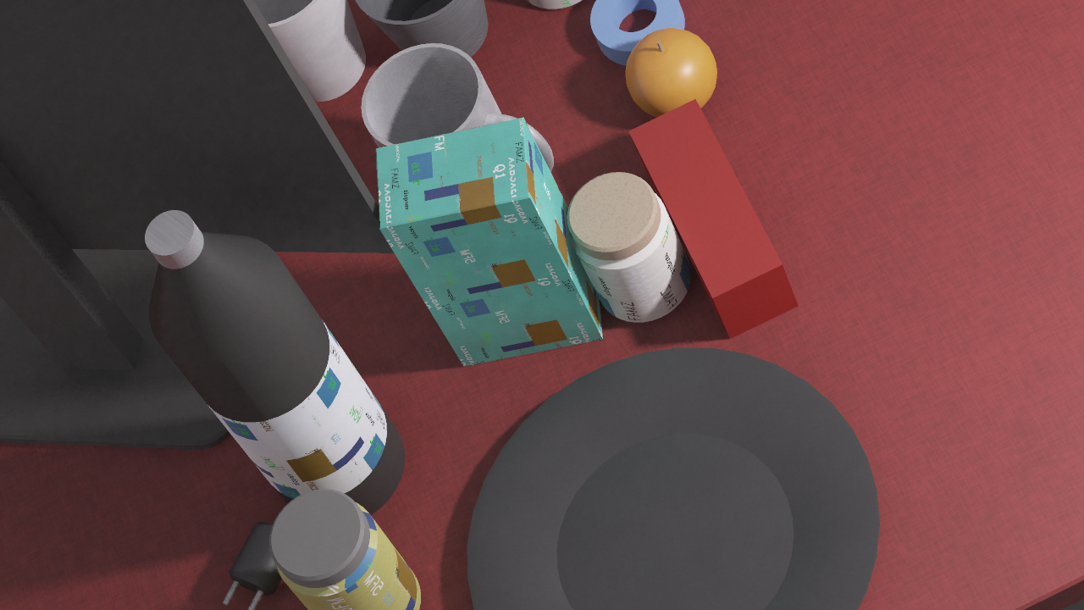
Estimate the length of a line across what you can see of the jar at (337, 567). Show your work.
Actual size ~ 6.5 cm
Edge pixels: (298, 597), (384, 533)
Size in the image = sqrt((384 - 298)**2 + (597 - 533)**2) = 107 px
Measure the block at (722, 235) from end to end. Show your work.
Actual size ~ 15.6 cm
Edge pixels: (662, 115), (766, 321)
Size in the image = sqrt((766 - 662)**2 + (321 - 115)**2) = 231 px
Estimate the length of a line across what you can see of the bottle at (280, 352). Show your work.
Actual size ~ 8.6 cm
Edge pixels: (208, 404), (323, 323)
Size in the image = sqrt((323 - 208)**2 + (404 - 323)**2) = 141 px
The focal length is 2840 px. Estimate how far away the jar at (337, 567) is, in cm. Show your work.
Distance from the camera = focal length * actual size / size in the image = 2840 * 6.5 / 107 = 172.5 cm
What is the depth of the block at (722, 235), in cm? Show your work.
Distance from the camera = focal length * actual size / size in the image = 2840 * 15.6 / 231 = 191.8 cm
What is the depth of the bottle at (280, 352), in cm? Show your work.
Distance from the camera = focal length * actual size / size in the image = 2840 * 8.6 / 141 = 173.2 cm
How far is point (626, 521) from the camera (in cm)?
180.9
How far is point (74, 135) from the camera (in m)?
1.729
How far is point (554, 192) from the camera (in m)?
1.812
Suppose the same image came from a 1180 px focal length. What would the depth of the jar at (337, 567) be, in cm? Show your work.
Distance from the camera = focal length * actual size / size in the image = 1180 * 6.5 / 107 = 71.7 cm
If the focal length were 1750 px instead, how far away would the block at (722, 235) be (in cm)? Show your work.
Distance from the camera = focal length * actual size / size in the image = 1750 * 15.6 / 231 = 118.2 cm
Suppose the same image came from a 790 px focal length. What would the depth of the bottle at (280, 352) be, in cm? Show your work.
Distance from the camera = focal length * actual size / size in the image = 790 * 8.6 / 141 = 48.2 cm
